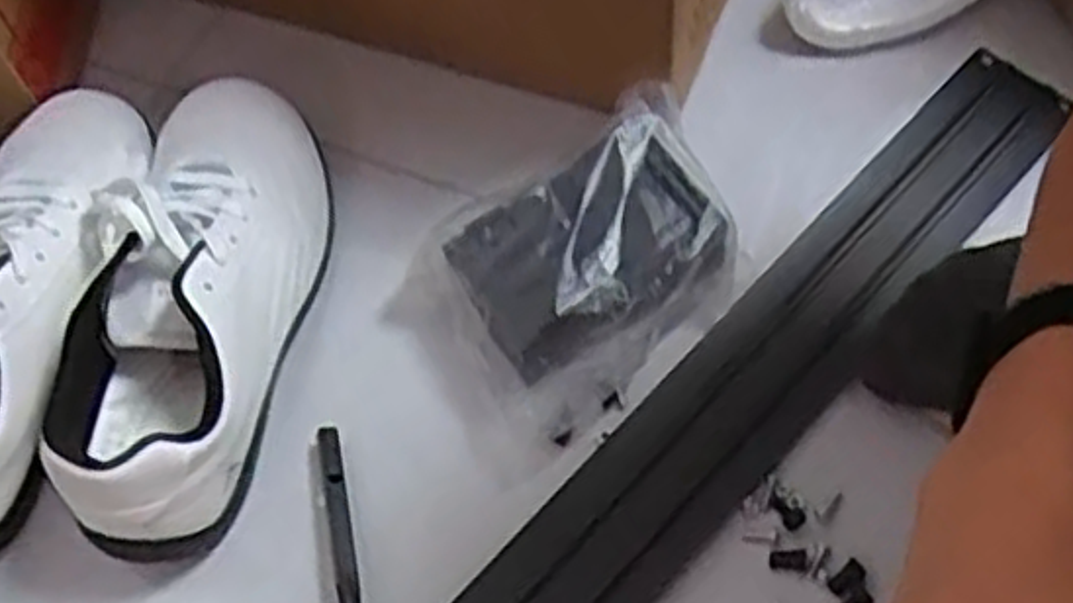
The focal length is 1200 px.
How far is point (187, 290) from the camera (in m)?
0.559
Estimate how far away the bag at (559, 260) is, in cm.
61.4
